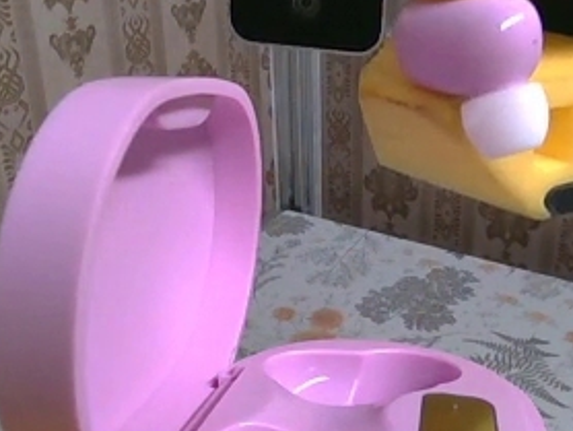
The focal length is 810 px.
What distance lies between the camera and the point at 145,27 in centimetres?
72.9

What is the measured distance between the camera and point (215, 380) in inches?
3.91

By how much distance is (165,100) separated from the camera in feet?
0.249

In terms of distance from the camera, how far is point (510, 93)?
107 millimetres

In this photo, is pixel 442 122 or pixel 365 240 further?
pixel 365 240

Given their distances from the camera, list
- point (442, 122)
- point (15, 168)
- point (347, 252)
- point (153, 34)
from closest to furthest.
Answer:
point (442, 122) < point (15, 168) < point (153, 34) < point (347, 252)

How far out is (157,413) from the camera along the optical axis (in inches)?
3.46

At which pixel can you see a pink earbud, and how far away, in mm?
(464, 46), 105 mm

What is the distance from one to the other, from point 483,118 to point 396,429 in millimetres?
47

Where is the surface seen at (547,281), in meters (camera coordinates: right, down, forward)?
(0.246, 0.062, 0.743)

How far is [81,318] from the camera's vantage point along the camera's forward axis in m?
0.061

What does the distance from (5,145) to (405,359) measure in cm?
58.0

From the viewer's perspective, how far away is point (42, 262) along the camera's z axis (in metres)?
0.062

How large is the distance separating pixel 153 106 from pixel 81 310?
20 mm

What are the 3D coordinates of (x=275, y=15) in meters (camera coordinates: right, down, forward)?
(-0.003, -0.052, 0.209)

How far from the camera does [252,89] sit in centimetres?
87.5

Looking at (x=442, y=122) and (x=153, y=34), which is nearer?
(x=442, y=122)
